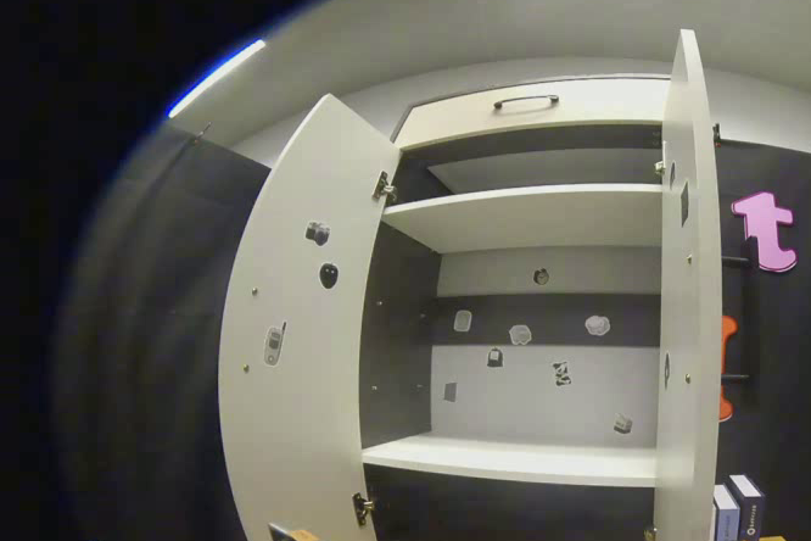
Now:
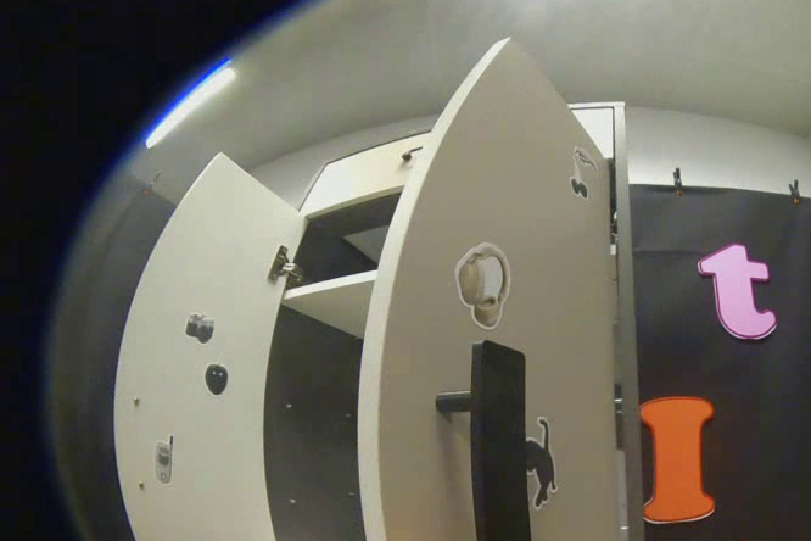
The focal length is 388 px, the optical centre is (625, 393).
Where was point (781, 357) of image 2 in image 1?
[798, 290]
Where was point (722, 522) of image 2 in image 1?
[736, 426]
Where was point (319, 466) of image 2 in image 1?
[398, 360]
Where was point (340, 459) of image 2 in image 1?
[413, 357]
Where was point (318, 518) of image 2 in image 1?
[391, 407]
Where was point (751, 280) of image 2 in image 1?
[777, 223]
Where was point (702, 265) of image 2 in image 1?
[735, 206]
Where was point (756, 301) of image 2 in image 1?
[780, 241]
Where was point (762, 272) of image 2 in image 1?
[787, 217]
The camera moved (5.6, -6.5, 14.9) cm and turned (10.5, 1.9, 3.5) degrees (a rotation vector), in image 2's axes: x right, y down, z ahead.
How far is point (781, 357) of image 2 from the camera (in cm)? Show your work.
Same point in image 1: (798, 290)
Lens distortion: too large to triangulate
Depth by eye ≈ 88.3 cm
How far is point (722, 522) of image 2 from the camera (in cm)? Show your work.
Same point in image 1: (736, 426)
Lens distortion: too large to triangulate
Depth by eye ≈ 81.8 cm
